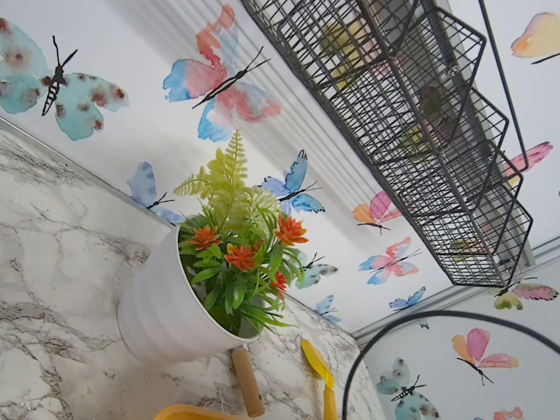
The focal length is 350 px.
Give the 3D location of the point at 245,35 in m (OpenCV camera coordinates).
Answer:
(-0.044, -0.183, 0.420)

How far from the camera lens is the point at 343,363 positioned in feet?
2.666

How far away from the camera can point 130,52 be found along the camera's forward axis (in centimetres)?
38.6

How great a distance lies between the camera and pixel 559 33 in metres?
0.555

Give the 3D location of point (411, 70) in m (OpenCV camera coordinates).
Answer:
(0.143, -0.150, 0.480)

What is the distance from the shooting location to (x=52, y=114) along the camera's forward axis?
39.4cm

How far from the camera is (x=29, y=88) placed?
0.369 metres

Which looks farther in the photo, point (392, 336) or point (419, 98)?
point (392, 336)

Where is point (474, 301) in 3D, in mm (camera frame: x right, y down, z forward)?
(440, 208, 955)

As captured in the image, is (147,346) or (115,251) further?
(115,251)

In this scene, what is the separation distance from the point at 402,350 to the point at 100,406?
2.793 ft

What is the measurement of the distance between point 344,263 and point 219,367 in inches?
16.09

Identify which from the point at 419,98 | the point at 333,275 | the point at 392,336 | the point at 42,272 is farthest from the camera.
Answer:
the point at 392,336

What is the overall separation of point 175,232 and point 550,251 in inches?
34.62

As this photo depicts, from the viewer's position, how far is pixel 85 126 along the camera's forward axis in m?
0.417

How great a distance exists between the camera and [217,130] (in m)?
0.486

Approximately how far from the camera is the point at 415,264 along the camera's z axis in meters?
0.865

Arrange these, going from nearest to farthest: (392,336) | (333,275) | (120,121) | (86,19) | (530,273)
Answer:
(86,19), (120,121), (333,275), (530,273), (392,336)

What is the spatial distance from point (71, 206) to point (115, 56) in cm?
16.7

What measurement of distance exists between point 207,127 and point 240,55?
9.4 cm

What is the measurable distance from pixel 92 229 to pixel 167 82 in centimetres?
18.8

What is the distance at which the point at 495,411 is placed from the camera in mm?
839

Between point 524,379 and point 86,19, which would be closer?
point 86,19
